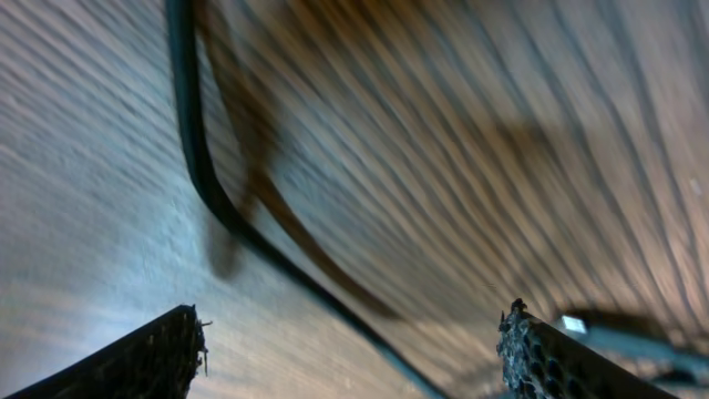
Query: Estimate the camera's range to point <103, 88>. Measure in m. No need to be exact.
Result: Somewhere near 0.07 m.
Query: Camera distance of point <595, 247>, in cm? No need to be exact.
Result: 9 cm or so.
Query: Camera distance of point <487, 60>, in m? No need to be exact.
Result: It's 0.06 m away.
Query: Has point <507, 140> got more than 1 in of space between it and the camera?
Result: yes
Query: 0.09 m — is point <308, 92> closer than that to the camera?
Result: yes
